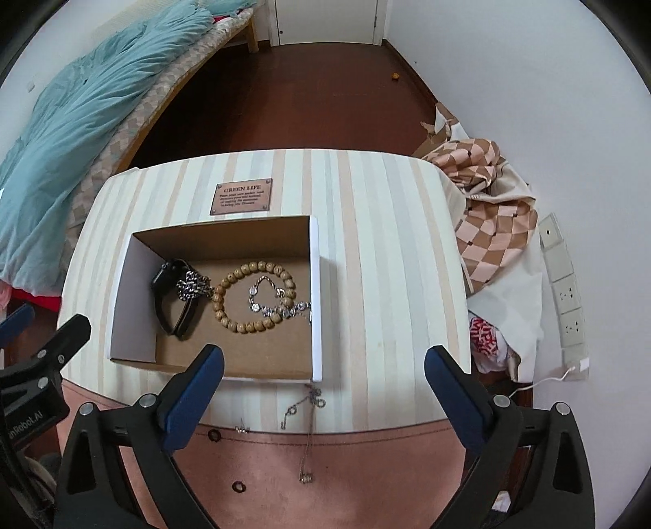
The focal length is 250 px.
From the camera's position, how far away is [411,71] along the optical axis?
1121 mm

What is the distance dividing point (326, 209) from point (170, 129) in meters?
1.31

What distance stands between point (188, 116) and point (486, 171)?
142.6 centimetres

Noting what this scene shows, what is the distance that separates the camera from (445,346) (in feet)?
0.72

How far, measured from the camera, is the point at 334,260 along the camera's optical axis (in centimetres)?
25.0

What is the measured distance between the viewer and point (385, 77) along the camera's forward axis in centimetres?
116.5

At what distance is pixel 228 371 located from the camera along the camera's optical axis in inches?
8.26

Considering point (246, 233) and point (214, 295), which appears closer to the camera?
point (246, 233)

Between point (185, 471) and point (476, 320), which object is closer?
point (185, 471)

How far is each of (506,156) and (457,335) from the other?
0.75 metres

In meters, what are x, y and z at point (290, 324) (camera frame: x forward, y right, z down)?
(0.226, -0.031, 0.044)

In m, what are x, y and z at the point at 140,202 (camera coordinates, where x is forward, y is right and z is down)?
(0.282, -0.267, -0.108)

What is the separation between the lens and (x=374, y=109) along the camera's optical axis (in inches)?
39.98

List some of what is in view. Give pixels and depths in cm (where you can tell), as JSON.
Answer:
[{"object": "fine necklace", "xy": [314, 400]}, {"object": "checked cloth", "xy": [488, 227], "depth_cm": 54.2}, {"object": "box", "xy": [227, 240], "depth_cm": 21.0}]

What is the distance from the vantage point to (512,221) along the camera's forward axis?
49.4cm

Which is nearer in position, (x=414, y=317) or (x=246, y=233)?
(x=246, y=233)

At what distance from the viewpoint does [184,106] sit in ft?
3.51

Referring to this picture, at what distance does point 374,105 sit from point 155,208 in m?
1.18
